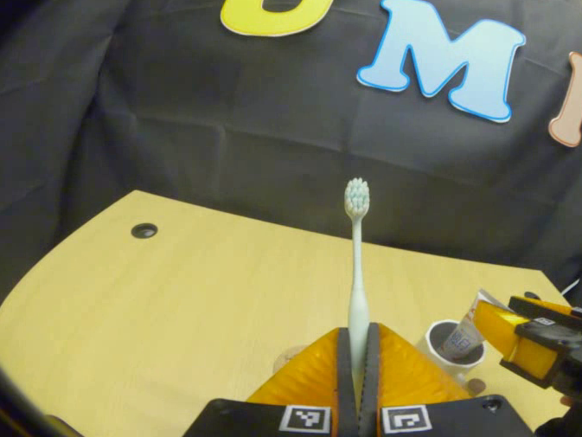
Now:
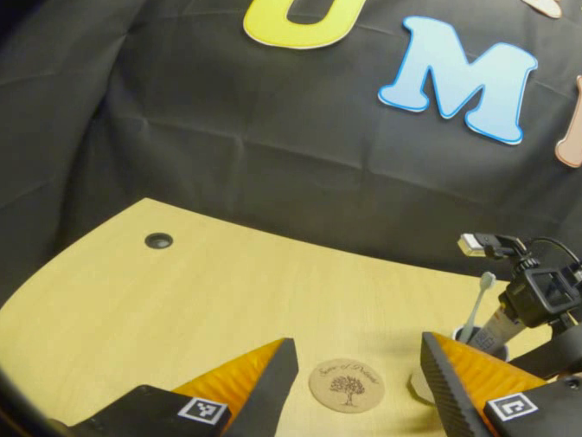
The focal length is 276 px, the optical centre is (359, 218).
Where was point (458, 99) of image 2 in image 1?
[441, 77]
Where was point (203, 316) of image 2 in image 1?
[182, 302]
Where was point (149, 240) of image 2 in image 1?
[135, 230]
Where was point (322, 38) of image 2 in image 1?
[298, 24]
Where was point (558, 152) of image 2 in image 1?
[552, 131]
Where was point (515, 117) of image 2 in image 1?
[503, 93]
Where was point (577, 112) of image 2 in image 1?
[571, 89]
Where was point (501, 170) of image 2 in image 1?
[490, 150]
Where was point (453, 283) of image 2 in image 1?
[441, 267]
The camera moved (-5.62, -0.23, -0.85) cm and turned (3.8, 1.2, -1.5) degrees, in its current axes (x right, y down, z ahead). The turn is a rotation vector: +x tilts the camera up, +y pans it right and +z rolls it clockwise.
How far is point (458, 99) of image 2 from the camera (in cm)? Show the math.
In image 1: (441, 77)
Lens distortion: too large to triangulate
Depth ≈ 63.9 cm
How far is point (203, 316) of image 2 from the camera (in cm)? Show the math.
In image 1: (182, 302)
Lens distortion: too large to triangulate
Depth ≈ 35.1 cm
